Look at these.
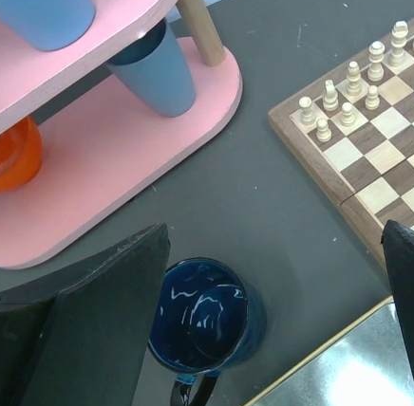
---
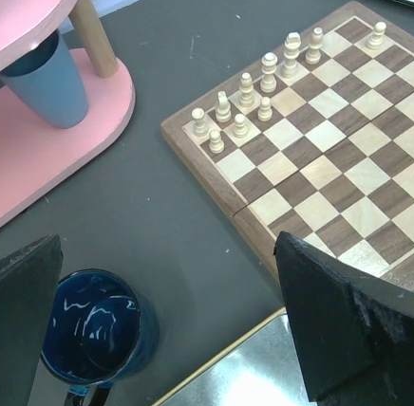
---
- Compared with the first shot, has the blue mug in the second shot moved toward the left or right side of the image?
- left
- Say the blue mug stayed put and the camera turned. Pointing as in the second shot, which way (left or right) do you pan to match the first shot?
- left
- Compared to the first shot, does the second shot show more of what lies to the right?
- yes
